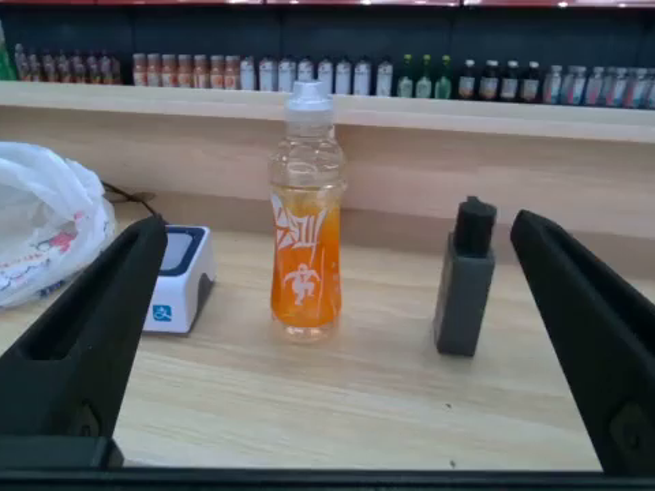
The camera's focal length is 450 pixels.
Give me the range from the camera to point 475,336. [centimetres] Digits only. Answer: 41
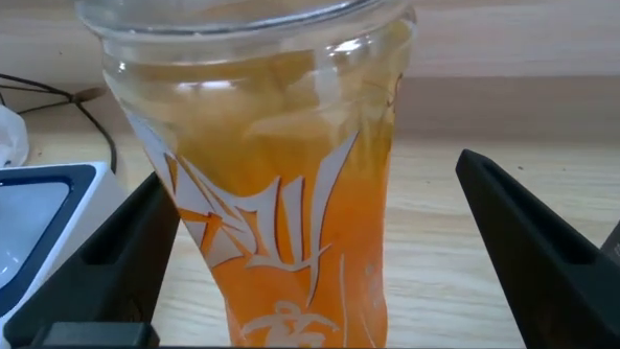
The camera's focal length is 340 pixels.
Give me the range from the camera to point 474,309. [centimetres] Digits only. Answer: 18
